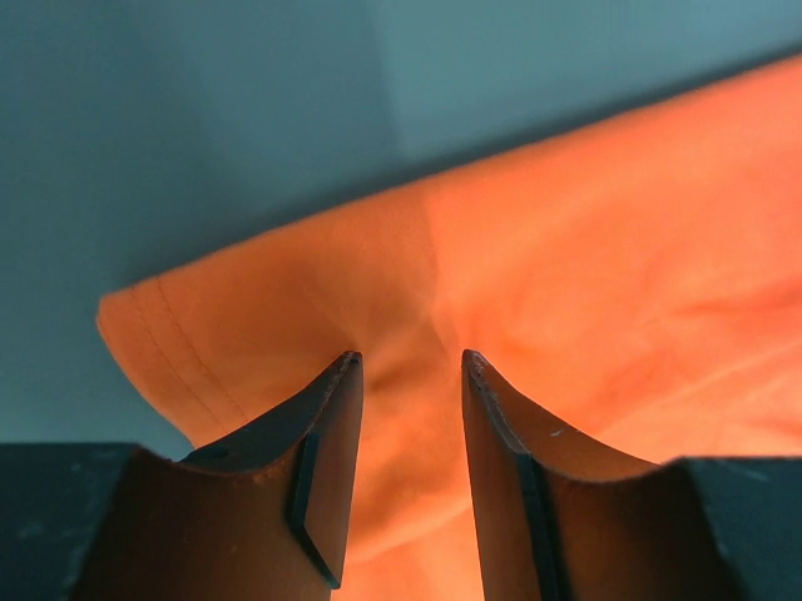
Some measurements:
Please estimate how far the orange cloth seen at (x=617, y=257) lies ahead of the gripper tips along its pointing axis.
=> 3.3cm
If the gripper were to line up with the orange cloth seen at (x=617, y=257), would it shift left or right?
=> right
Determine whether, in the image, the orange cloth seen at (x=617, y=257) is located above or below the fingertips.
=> above
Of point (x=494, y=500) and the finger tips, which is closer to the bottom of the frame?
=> point (x=494, y=500)
